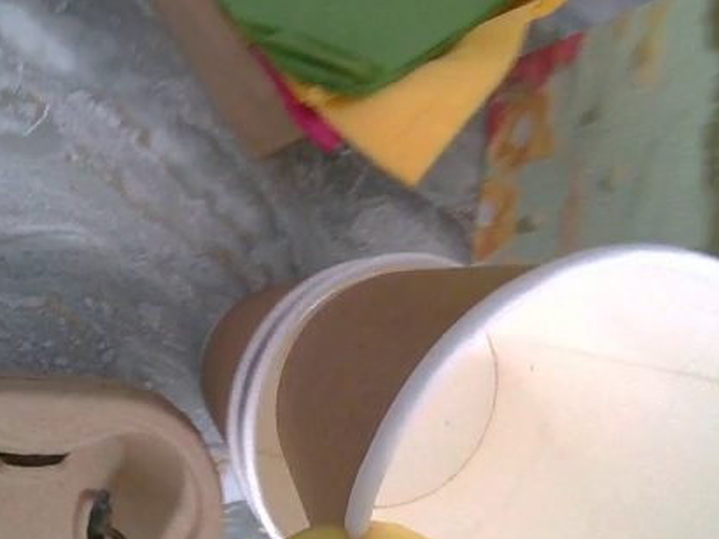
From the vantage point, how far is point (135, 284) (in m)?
0.248

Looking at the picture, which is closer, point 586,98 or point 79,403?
point 79,403

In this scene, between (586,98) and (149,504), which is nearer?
(149,504)

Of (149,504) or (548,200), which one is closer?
(149,504)

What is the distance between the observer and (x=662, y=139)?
223 mm

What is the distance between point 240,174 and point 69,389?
0.112 meters

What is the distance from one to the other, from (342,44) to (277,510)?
0.138 meters

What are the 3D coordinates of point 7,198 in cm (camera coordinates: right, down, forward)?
(-11.9, -2.4, 23.0)

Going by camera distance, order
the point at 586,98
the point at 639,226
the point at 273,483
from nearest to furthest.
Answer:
the point at 273,483 < the point at 639,226 < the point at 586,98

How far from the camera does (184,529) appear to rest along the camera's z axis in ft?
0.661

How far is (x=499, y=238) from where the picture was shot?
0.983ft

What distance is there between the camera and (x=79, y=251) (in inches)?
9.45

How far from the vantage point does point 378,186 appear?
0.959 feet

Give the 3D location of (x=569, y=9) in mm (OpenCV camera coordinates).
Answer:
(100, -124, 336)

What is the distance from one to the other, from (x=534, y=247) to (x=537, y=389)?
122 millimetres

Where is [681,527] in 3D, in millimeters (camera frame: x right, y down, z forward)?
(63, 50, 132)

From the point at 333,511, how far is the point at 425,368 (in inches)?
0.96

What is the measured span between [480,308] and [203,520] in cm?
14.8

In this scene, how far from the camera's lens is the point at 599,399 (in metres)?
0.149

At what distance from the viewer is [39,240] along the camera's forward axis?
0.234 meters

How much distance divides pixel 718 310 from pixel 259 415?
4.17 inches

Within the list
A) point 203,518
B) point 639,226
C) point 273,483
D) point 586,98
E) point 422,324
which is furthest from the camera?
point 586,98

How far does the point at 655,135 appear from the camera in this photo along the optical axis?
8.92 inches
